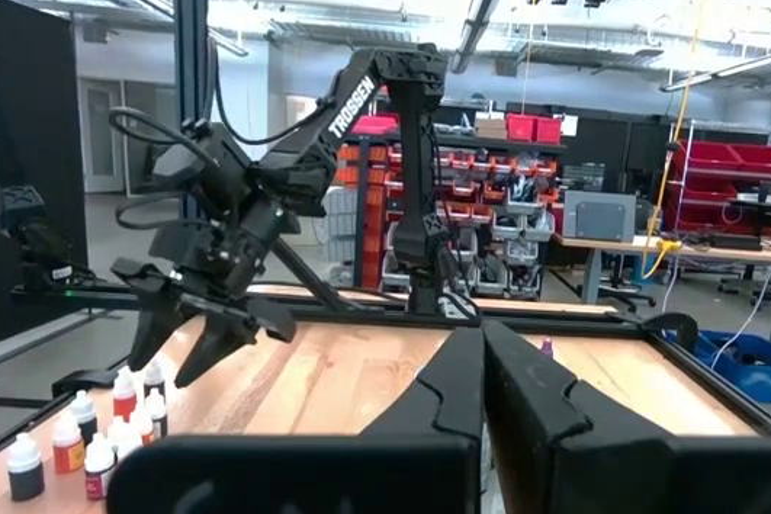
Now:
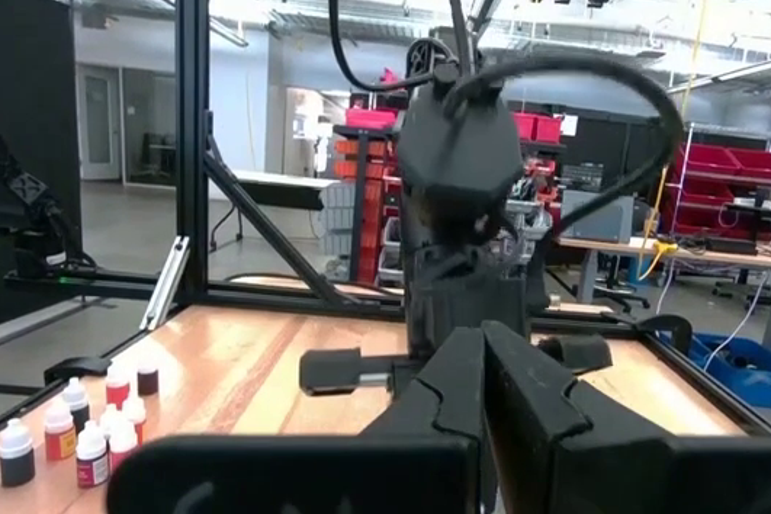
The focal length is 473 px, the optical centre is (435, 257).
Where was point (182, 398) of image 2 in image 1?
[188, 408]
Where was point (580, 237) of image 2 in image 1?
[582, 237]
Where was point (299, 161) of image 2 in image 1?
hidden
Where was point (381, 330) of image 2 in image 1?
[384, 335]
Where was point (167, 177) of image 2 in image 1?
[170, 189]
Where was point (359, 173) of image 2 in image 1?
[361, 179]
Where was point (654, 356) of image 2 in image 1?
[659, 355]
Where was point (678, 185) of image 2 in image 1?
[681, 182]
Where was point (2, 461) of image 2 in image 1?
[11, 475]
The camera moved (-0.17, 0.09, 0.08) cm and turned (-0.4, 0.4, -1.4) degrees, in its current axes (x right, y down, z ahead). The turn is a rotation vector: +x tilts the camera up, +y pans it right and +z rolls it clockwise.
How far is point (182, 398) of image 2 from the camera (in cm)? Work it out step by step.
In image 1: (188, 408)
Lens distortion: small
With the camera's turn undone = (188, 408) rotated by (0.4, -0.4, 1.4) degrees = (181, 399)
Disparity in x = 181 − 182 = -1 px, too small to triangulate
Depth ≈ 47.6 cm
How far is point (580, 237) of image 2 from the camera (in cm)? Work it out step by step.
In image 1: (582, 237)
Lens distortion: small
With the camera's turn undone = (582, 237) rotated by (0.4, -0.4, 1.4) degrees = (579, 237)
Disparity in x = 579 − 580 = -1 px, too small to triangulate
Depth ≈ 228.7 cm
